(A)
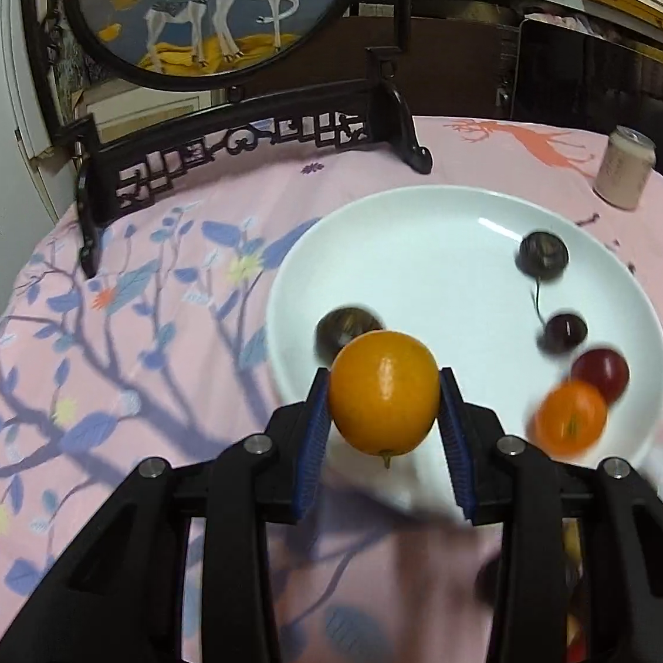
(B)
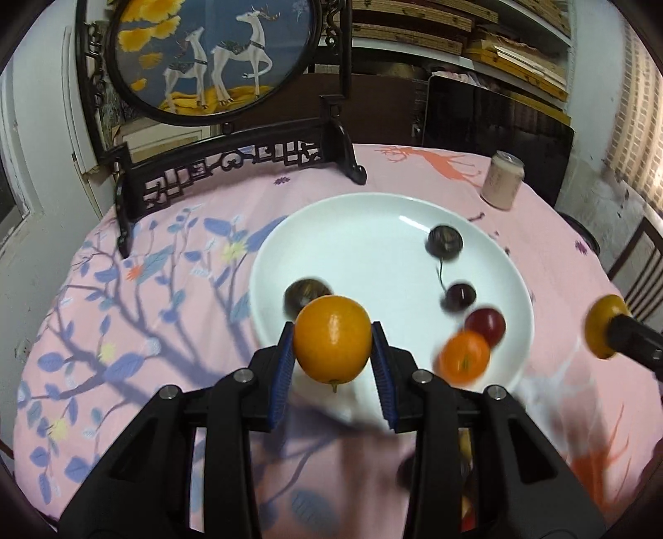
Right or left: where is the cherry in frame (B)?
right
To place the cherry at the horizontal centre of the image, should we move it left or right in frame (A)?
left
